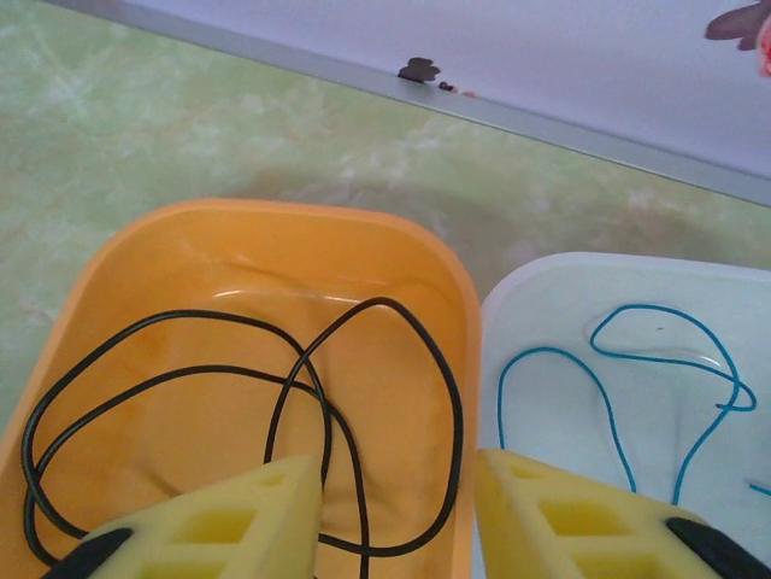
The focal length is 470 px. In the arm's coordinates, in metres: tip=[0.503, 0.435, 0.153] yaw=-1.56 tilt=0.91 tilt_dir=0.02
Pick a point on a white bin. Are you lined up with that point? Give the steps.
White bin: pixel (542, 302)
Where the gripper would land if lowered straight down: (403, 504)
Gap right in the picture ≈ 0.065 m
Gap up in the picture ≈ 0.079 m
Picture right, in the arm's axes = (cos(yaw), sin(yaw)) = (cos(-1.56), sin(-1.56)) = (0.011, -1.000)
Picture up, in the arm's axes = (-sin(yaw), cos(yaw)) = (1.000, 0.011)
Move = gap right · picture right + gap up · picture up = 0.065 · (0.011, -1.000) + 0.079 · (1.000, 0.011) = (0.080, -0.064) m
Goal = tip + move = (0.503, 0.435) + (0.080, -0.064) = (0.583, 0.371) m
Distance to move = √(0.080² + (-0.064)²) = 0.102 m
Lined up (within 0.02 m)? 0.102 ≥ 0.02, so no
